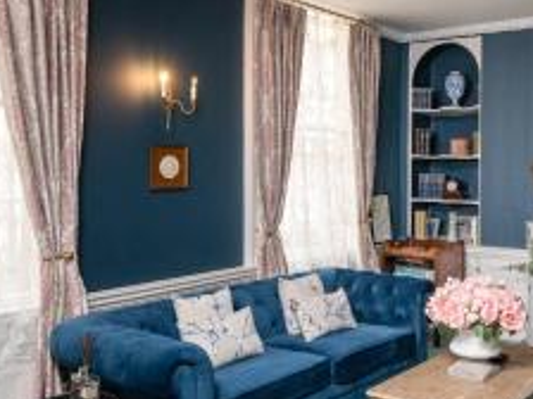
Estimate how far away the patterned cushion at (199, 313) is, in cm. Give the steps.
Endpoints: (175, 319), (234, 307)
Physical span: about 33.1 cm
Apparent span = sqrt((234 - 175)^2 + (319 - 307)^2) = 60 px
Focal length: about 700 px
Distance = focal length * physical span / apparent span = 700 * 33.1 / 60 = 386.2 cm
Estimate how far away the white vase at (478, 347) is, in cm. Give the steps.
Endpoints: (448, 344), (502, 349)
Physical span: about 27.4 cm
Apparent span = sqrt((502 - 448)^2 + (349 - 344)^2) = 54 px
Distance = focal length * physical span / apparent span = 700 * 27.4 / 54 = 355.2 cm
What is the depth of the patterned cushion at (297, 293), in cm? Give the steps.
Endpoints: (297, 274), (297, 336)
Physical span: about 39.1 cm
Apparent span = 336 - 274 = 62 px
Distance = focal length * physical span / apparent span = 700 * 39.1 / 62 = 441.5 cm
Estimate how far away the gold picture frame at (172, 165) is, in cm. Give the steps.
Endpoints: (169, 145), (169, 191)
Physical span: about 28.4 cm
Apparent span = 191 - 145 = 46 px
Distance = focal length * physical span / apparent span = 700 * 28.4 / 46 = 432.2 cm
